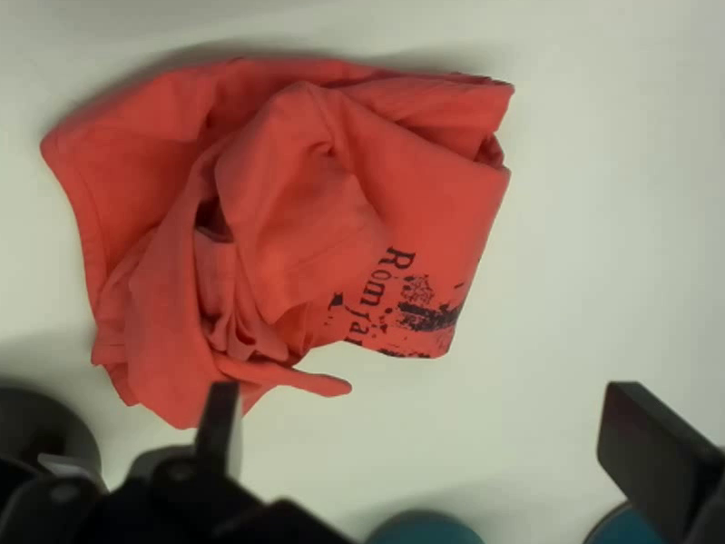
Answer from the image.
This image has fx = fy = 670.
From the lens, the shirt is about 32.3 centimetres away.
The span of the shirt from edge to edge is 23.6 centimetres.
